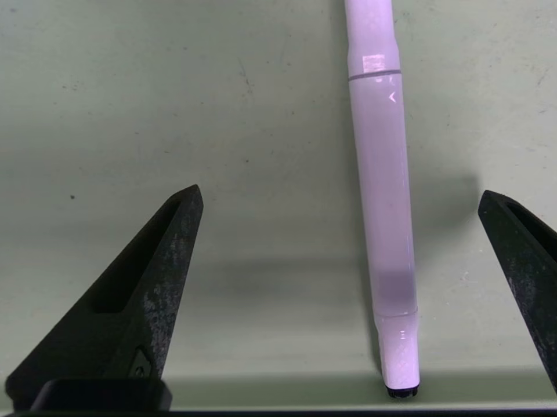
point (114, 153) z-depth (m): 0.140
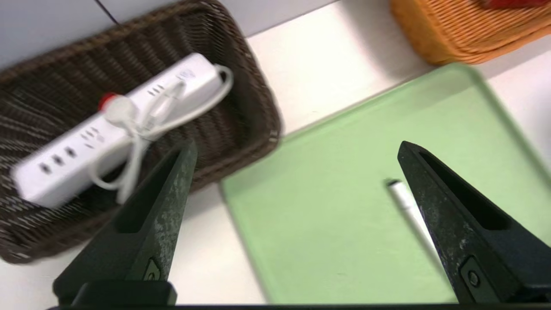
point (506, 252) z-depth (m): 0.068
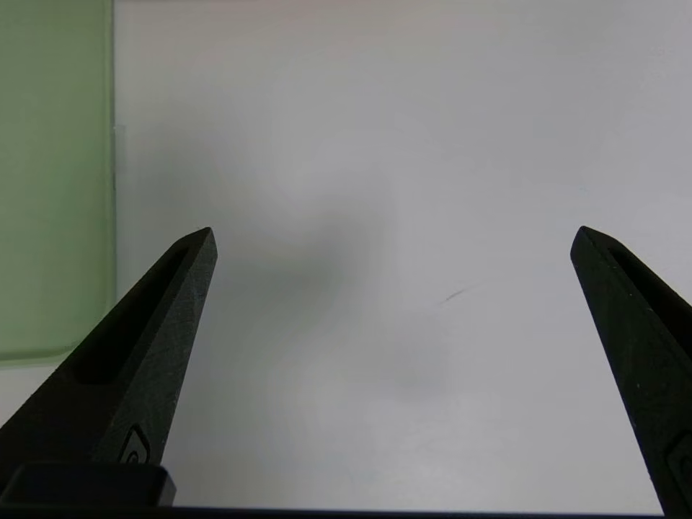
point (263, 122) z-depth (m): 0.298
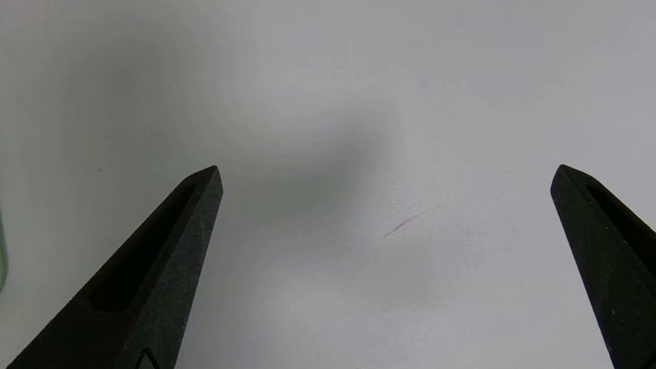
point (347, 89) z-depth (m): 0.238
